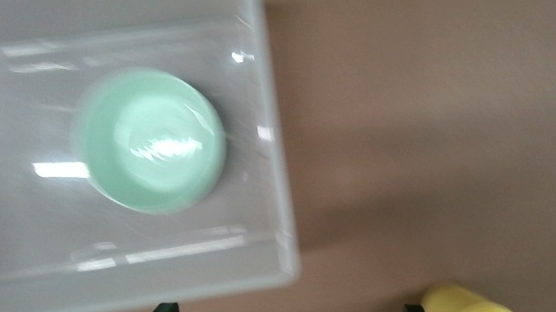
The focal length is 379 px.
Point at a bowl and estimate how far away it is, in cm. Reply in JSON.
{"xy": [151, 138], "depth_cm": 36.0}
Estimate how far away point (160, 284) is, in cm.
30.5
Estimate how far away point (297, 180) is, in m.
0.38
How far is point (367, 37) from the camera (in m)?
0.37
